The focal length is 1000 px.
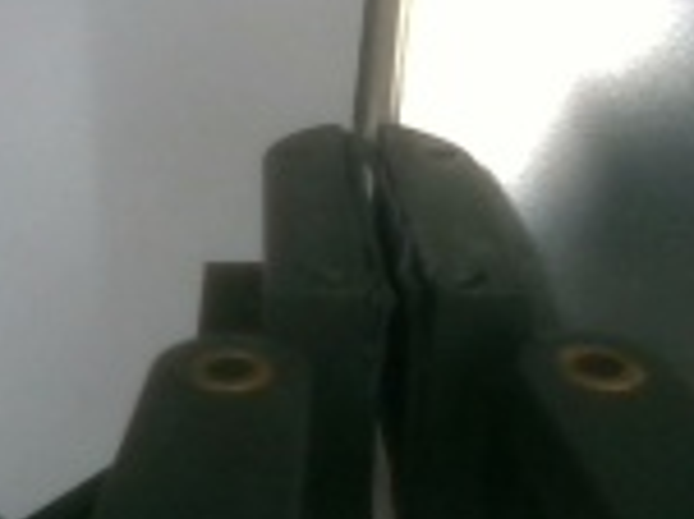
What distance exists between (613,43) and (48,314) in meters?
0.107

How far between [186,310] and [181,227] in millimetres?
16

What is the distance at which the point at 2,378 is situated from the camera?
0.546 ft

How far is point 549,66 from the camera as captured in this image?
0.362 feet

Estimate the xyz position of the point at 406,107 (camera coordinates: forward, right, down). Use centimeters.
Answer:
(11.1, 0.6, -1.7)

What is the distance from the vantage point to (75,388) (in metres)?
0.168

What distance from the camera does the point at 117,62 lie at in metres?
0.188

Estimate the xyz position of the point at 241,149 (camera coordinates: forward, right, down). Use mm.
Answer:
(187, -20, -21)

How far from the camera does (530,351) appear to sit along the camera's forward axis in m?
0.075

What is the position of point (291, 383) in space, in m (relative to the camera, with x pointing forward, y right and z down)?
(0.069, -0.004, 0.008)

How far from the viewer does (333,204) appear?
3.54 inches

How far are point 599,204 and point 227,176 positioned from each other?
8.8cm

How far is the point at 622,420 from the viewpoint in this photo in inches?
2.67

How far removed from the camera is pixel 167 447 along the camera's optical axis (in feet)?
0.205

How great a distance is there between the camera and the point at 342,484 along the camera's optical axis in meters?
0.078

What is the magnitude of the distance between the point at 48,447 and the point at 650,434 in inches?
4.77

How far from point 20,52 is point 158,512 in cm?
14.8
